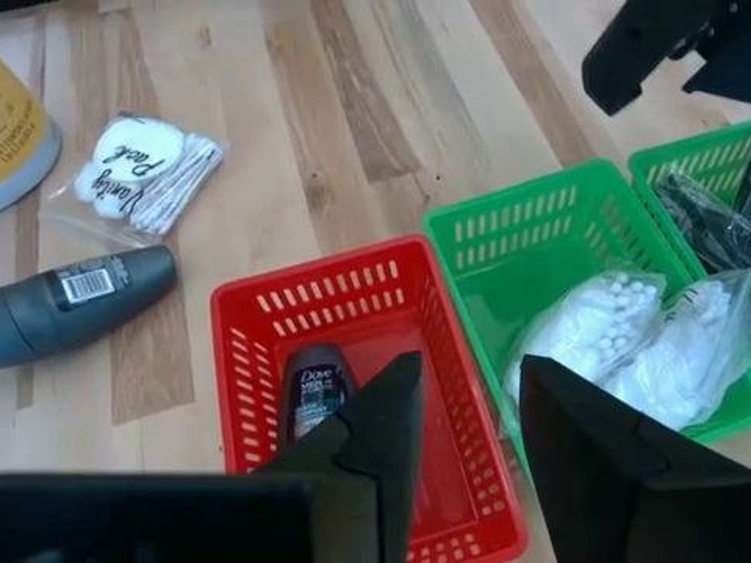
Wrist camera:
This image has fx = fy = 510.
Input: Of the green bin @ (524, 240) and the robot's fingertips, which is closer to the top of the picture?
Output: The green bin @ (524, 240) is nearer the top of the picture than the robot's fingertips.
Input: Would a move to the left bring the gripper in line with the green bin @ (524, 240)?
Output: nope
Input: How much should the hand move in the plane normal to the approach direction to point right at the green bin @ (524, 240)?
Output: You'd move 5.0 cm right and 2.8 cm down.
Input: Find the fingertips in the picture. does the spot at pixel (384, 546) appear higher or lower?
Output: The spot at pixel (384, 546) is lower in the picture.
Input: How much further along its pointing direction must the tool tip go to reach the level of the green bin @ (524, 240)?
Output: Around 20.4 cm forward.
